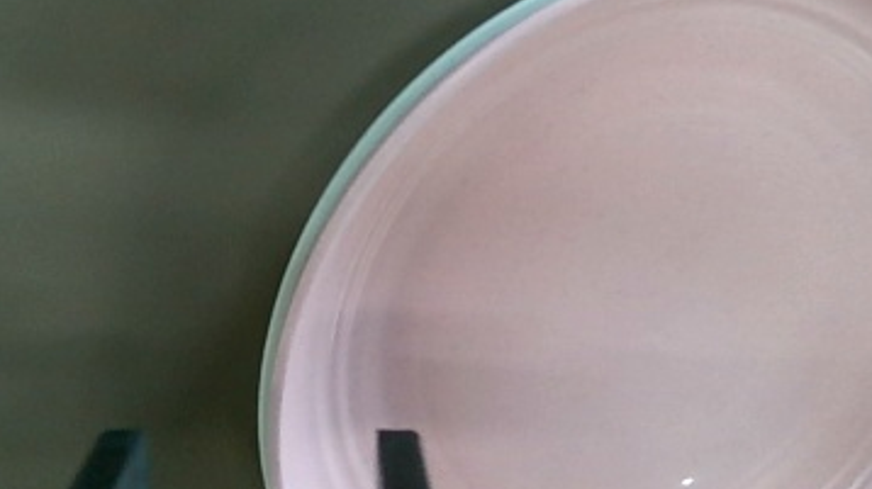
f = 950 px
Measured along the approach axis, the fingertips are short of the flat beige plate located at <332, 203> by 3.7 centimeters.
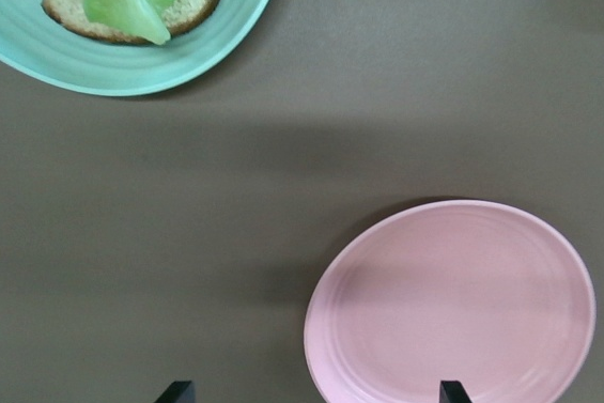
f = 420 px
Measured along the approach axis, the fingertips are short of the flat round pink plate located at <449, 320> by 14.0 centimeters.
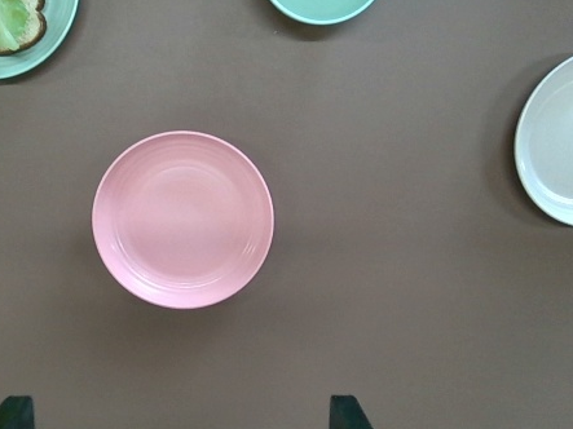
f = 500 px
Measured along the approach axis, the fingertips are short of the pink plate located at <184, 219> by 41.1 centimeters.
